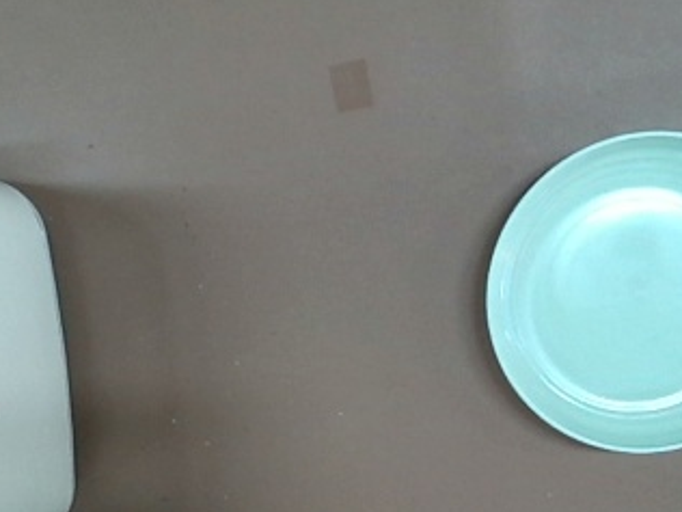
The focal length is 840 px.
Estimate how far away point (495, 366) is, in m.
0.555
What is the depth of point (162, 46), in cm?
54.0
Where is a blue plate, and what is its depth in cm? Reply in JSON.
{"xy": [652, 264], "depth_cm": 53.1}
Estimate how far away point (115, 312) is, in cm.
57.0
